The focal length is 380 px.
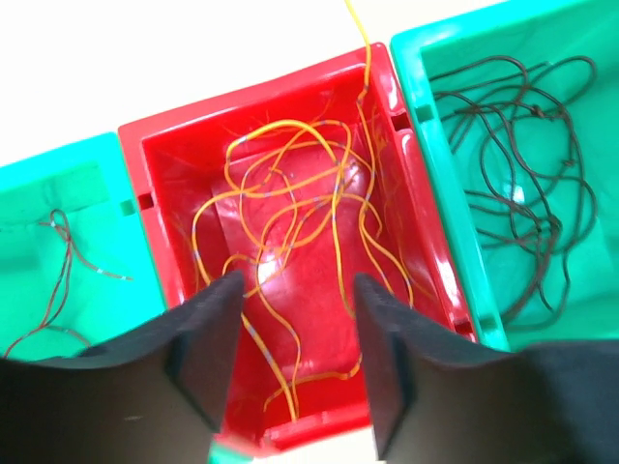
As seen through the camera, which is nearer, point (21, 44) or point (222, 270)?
point (222, 270)

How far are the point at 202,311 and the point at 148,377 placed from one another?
3.6 cm

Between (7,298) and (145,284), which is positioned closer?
(145,284)

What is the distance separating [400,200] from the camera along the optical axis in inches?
6.90

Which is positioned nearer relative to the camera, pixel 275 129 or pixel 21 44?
pixel 275 129

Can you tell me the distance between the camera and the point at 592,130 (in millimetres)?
214

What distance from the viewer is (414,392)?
0.204 feet

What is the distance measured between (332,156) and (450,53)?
0.086 m

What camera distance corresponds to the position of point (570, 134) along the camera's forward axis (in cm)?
22.2

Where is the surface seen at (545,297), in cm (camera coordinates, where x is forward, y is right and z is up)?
(22.3, 13.9, -3.6)

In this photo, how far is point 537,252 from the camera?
22.1cm

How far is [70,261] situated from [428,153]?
0.226 m

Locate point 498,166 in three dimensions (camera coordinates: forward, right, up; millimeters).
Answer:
(224, 111, 42)

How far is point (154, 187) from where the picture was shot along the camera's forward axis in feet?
0.529

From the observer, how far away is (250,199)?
230 millimetres

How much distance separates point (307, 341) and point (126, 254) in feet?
0.415

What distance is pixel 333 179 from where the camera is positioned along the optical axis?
0.228m
